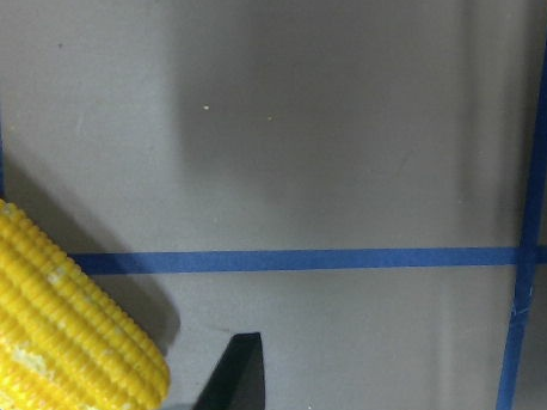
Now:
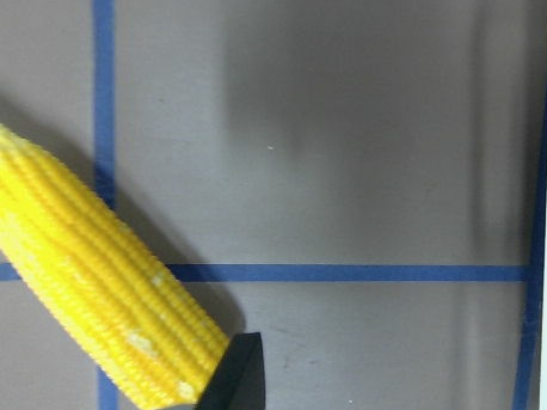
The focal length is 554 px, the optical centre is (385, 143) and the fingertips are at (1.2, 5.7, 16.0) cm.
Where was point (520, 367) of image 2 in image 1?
[506, 362]
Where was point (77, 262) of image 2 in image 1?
out of view
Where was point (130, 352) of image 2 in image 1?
[18, 372]
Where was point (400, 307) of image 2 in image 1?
[369, 298]
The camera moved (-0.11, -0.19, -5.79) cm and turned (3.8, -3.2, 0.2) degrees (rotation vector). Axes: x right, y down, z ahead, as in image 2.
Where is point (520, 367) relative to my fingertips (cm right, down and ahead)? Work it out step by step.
Same point in image 1: (506, 362)
Lens distortion: small
Without the rotation = (506, 362) rotated by (-3.8, 3.2, -0.2) degrees = (544, 409)
Disparity in y = 409 - 367 = 42 px
Pixels from centre = 409 - 143 = 266 px
Depth = (focal length × move down - pixels from centre × move ahead) / disparity = (554 × (-0.19) - 266 × (-5.79)) / 42 = (-105.26 - (-1540.14)) / 42 = 1434.88 / 42 = 34.2 cm
Right of the camera = (x - centre x) × depth / focal length = (520 - 385) × 34.2 / 554 = 8.3 cm
Down from the camera = (y - centre y) × depth / focal length = (367 - 143) × 34.2 / 554 = 13.8 cm
Offset = (right, down, depth) - fingertips = (8.3, 13.8, 34.2) - (1.2, 5.7, 16.0) = (7.1, 8.1, 18.2) cm
Between the fingers? no
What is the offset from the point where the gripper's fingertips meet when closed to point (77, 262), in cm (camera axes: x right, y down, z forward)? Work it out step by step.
Same point in image 1: out of view, so can't triangulate
Estimated depth ≈ 24.4 cm
Right of the camera = (x - centre x) × depth / focal length = (77 - 385) × 24.4 / 554 = -13.6 cm
Down from the camera = (y - centre y) × depth / focal length = (262 - 143) × 24.4 / 554 = 5.2 cm
Offset = (right, down, depth) - fingertips = (-13.6, 5.2, 24.4) - (1.2, 5.7, 16.0) = (-14.8, -0.5, 8.4) cm
Between the fingers? no
